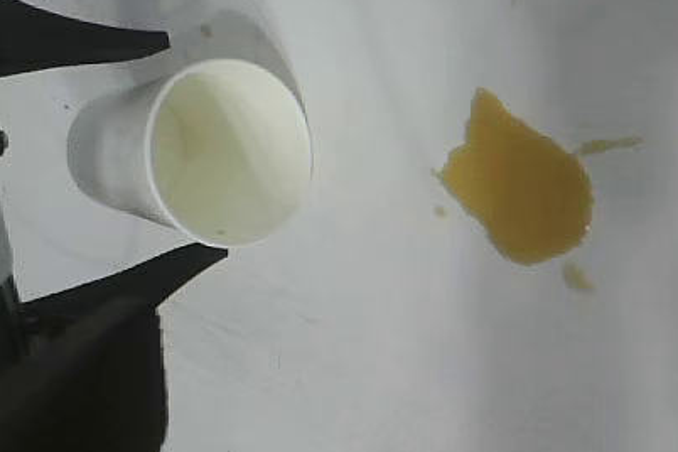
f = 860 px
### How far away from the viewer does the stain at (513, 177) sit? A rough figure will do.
29 centimetres

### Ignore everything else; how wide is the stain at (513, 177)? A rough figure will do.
5 centimetres

